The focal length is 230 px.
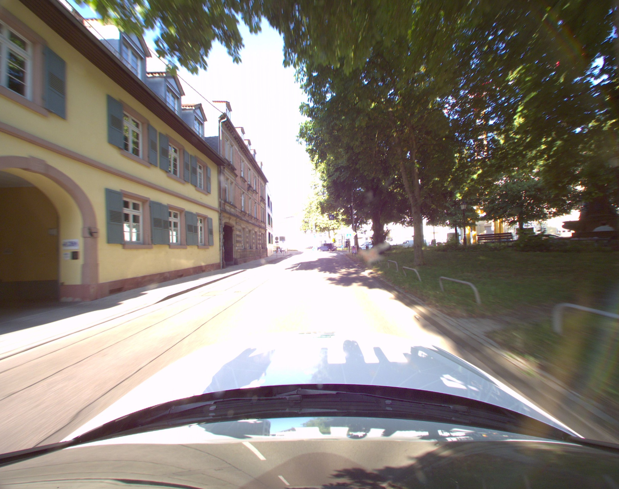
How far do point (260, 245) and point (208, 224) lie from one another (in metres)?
15.8

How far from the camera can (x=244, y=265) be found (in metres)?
19.7

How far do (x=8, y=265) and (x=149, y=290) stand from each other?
15.9 feet

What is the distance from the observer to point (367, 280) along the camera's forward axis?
9.80 meters

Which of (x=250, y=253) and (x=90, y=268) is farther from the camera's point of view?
(x=250, y=253)

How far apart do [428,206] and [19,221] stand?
68.1ft

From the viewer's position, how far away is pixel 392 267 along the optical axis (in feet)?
39.1

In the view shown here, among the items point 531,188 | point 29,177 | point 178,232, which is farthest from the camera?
point 531,188

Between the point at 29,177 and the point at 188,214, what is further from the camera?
the point at 188,214

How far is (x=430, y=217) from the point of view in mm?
19557

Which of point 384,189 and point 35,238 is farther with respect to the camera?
point 384,189

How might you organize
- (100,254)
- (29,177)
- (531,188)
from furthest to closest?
1. (531,188)
2. (100,254)
3. (29,177)

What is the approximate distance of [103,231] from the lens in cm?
786

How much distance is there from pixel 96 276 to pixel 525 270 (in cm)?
1379

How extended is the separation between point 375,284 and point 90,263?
967 cm

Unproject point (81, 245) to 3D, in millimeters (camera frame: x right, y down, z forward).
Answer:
(-7393, 73, 7378)

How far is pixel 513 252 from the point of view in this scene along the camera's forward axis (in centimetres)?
1003

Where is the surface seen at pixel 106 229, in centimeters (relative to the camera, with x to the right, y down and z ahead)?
(-713, -48, 797)

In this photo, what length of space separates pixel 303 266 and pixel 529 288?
40.5ft

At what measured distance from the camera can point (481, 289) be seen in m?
5.78

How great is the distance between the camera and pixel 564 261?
7.55 meters

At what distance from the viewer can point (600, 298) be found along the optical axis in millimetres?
4674

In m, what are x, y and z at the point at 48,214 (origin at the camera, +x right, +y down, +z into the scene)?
(-9.39, -1.00, 8.20)
